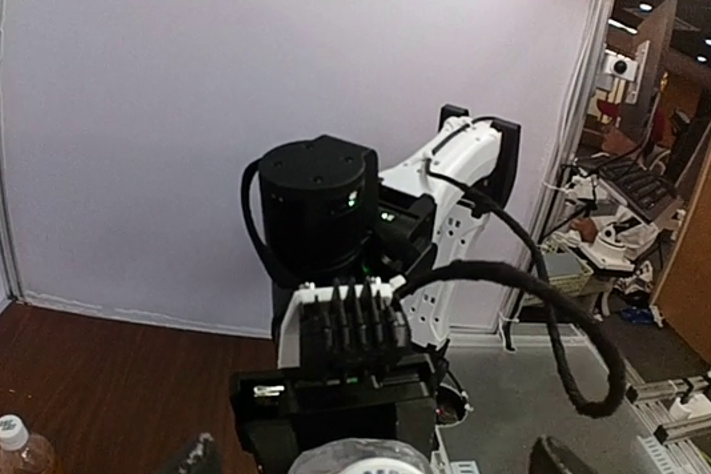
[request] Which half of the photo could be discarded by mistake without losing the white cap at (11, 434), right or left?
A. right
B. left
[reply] A
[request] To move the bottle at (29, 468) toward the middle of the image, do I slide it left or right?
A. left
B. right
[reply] B
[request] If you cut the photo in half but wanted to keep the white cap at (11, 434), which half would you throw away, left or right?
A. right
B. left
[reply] A
